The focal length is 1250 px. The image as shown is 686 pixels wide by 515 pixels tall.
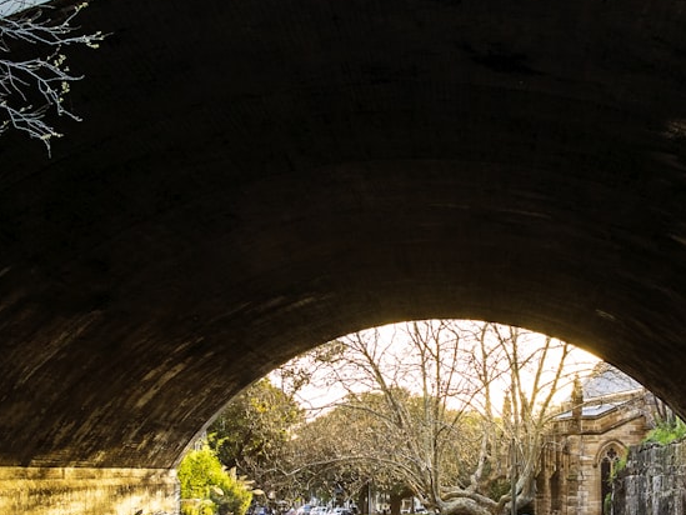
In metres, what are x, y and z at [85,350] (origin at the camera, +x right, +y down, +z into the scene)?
(-3.57, 1.30, 17.60)

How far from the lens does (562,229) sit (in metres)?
15.4

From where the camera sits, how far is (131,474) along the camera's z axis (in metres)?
25.3

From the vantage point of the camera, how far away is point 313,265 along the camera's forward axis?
1835 cm

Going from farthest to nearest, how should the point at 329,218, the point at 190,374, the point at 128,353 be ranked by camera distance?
the point at 190,374
the point at 128,353
the point at 329,218

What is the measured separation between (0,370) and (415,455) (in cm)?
3138

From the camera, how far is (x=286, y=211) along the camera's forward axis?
1490 centimetres

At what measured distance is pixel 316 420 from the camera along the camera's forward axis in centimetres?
4880

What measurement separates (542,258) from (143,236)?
6099 mm

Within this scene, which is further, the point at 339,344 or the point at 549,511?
the point at 549,511

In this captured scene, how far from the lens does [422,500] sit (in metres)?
47.2

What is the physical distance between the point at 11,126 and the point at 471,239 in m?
8.42

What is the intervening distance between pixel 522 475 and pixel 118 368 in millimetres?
28795

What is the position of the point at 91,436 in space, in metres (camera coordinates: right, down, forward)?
(-4.21, 3.02, 21.22)

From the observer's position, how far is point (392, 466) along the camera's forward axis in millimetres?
47018

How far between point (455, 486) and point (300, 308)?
2960cm

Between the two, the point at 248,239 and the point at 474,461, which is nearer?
the point at 248,239

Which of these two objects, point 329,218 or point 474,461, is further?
point 474,461

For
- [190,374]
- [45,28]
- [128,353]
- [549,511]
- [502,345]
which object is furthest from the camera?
[549,511]

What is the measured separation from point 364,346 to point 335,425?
7497 millimetres

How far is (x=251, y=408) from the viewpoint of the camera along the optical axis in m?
51.5

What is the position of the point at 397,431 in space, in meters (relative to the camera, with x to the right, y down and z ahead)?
(2.09, 6.66, 47.60)

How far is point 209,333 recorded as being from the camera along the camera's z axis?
20.8m
